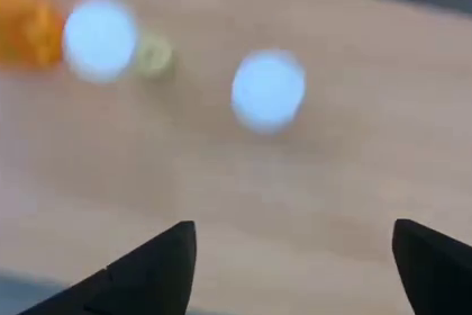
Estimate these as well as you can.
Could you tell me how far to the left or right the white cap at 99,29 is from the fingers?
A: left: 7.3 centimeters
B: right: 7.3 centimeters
A
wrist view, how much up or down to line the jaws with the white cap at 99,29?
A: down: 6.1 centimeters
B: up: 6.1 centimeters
B
